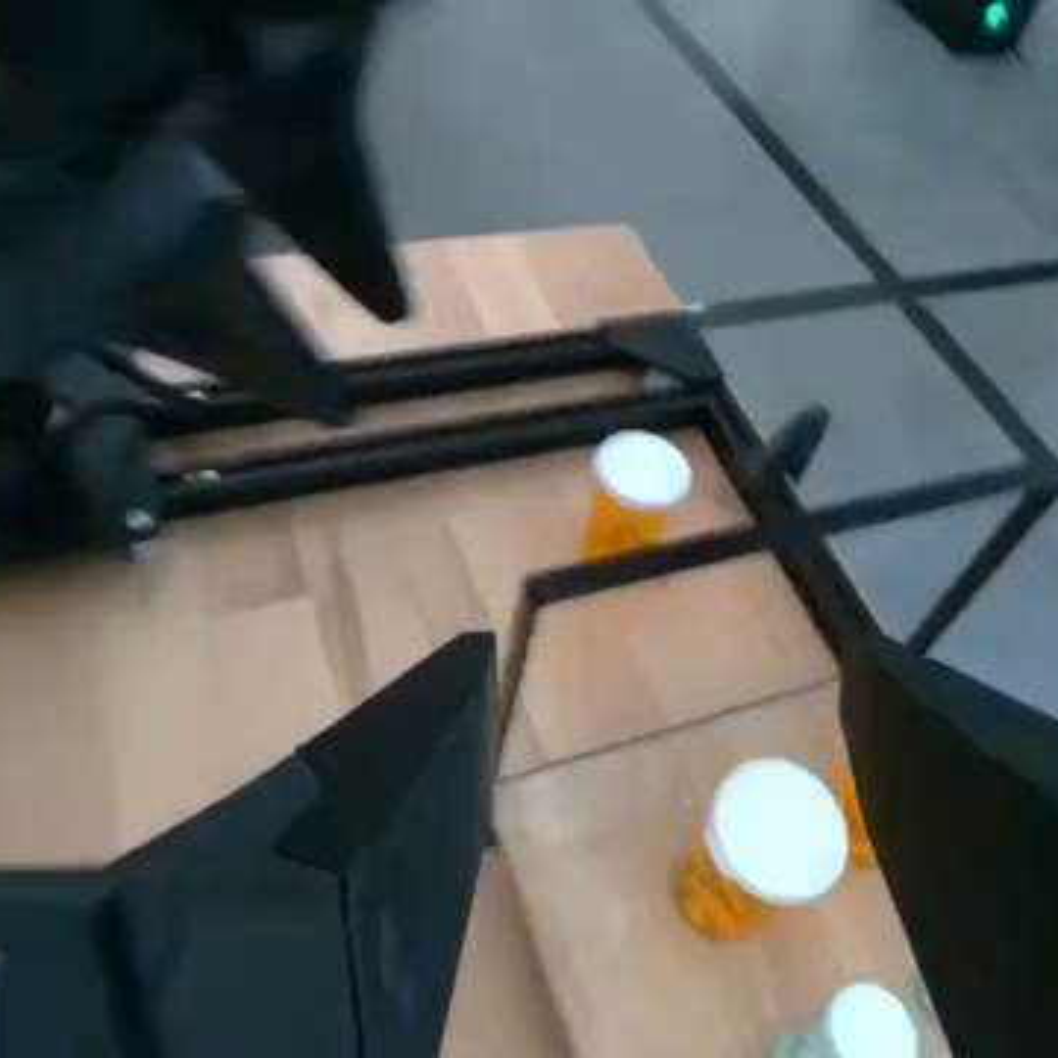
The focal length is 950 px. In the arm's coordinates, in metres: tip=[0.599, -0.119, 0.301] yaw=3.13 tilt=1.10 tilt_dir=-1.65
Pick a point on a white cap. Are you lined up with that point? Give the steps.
White cap: at (780, 827)
Going straight down, the gripper lands: below the image
Error right in the image ≈ 0.085 m
Error up in the image ≈ 0.070 m
Image right, in the arm's axes = (cos(yaw), sin(yaw)) = (cos(3.13), sin(3.13)) = (-1.000, 0.012)
Image up, in the arm's axes = (-sin(yaw), cos(yaw)) = (-0.012, -1.000)
Move = error right × image right + error up × image up = 0.085 × (-1.000, 0.012) + 0.070 × (-0.012, -1.000) = (-0.086, -0.069) m
Goal = tip + move = (0.599, -0.119) + (-0.086, -0.069) = (0.513, -0.188) m
Distance to move = √((-0.086)² + (-0.069)²) = 0.110 m
Lined up (within 0.02 m)? 0.110 ≥ 0.02, so no
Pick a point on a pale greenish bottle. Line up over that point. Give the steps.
Pale greenish bottle: at (862, 1009)
Going straight down, the gripper lands: below the image
Error right in the image ≈ 0.106 m
Error up in the image ≈ 0.019 m
Image right, in the arm's axes = (cos(yaw), sin(yaw)) = (cos(3.13), sin(3.13)) = (-1.000, 0.012)
Image up, in the arm's axes = (-sin(yaw), cos(yaw)) = (-0.012, -1.000)
Move = error right × image right + error up × image up = 0.106 × (-1.000, 0.012) + 0.019 × (-0.012, -1.000) = (-0.106, -0.018) m
Goal = tip + move = (0.599, -0.119) + (-0.106, -0.018) = (0.493, -0.137) m
Distance to move = √((-0.106)² + (-0.018)²) = 0.108 m
Already lined up (within 0.02 m)? 0.108 ≥ 0.02, so no
